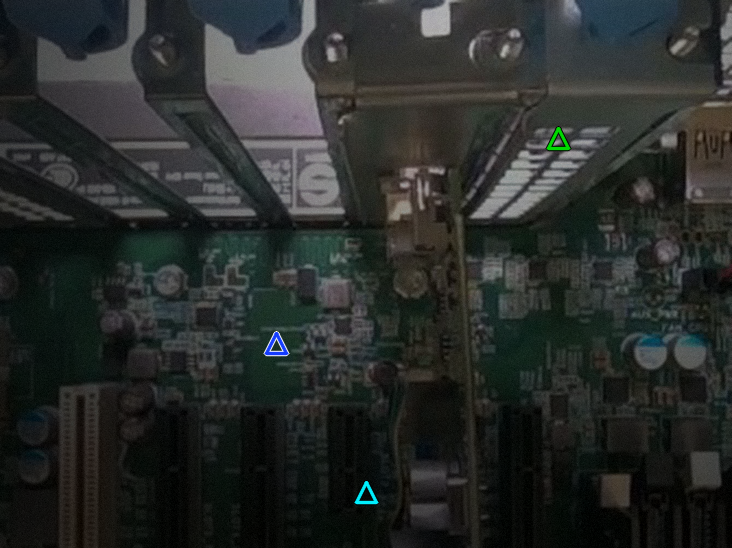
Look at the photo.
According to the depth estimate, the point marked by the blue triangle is 8.2 inches from the camera.
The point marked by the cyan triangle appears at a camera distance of 7.9 inches.
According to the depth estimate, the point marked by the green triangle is 4.8 inches from the camera.
